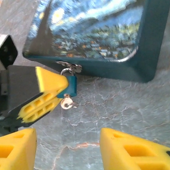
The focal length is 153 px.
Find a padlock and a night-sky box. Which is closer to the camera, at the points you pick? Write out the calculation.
Padlock: pixel (72, 86), depth ≈ 18.2 cm
Night-sky box: pixel (97, 29), depth ≈ 15.0 cm
Comparison: 15.0 < 18.2
Closer: night-sky box
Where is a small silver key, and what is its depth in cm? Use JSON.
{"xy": [67, 101], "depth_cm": 18.1}
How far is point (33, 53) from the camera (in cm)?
21.3
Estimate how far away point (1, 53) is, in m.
0.203
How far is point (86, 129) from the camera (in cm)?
21.0
